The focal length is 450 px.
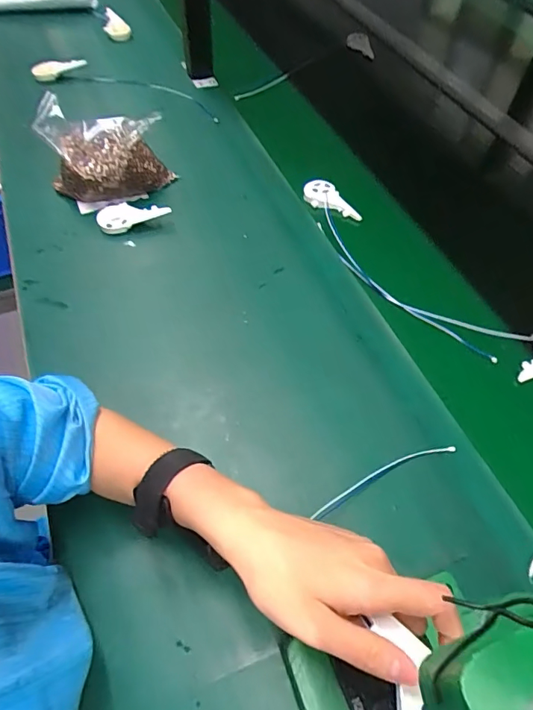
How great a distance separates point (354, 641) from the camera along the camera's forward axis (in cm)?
22.8

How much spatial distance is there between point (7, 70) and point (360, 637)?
1.15 metres

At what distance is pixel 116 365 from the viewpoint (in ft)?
1.62

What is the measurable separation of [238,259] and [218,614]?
1.308ft

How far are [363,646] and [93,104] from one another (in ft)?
3.42

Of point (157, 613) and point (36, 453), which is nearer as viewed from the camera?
point (36, 453)

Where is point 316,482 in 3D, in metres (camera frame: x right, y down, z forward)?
(0.046, 0.117, 0.416)

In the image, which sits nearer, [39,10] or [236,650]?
[236,650]

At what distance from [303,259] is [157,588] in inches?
15.59

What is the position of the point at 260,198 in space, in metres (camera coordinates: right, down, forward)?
(-0.008, -0.225, 0.654)

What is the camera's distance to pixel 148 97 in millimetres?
881

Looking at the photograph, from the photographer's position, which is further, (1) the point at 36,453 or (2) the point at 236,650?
(2) the point at 236,650

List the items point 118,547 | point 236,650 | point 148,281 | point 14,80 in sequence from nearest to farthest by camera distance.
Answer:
point 236,650 → point 118,547 → point 148,281 → point 14,80

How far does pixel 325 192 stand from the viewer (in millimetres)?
652

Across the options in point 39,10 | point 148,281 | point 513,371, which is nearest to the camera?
point 513,371

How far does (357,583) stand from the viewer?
0.777 feet

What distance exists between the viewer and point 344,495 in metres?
0.41

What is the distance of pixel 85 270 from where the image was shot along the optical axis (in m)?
0.58

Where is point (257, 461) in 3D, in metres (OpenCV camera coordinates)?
(-0.009, 0.101, 0.430)

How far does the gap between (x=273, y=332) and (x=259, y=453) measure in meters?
0.14

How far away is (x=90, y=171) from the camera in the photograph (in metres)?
0.61

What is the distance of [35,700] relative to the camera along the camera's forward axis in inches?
8.98

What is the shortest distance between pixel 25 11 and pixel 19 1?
0.129ft
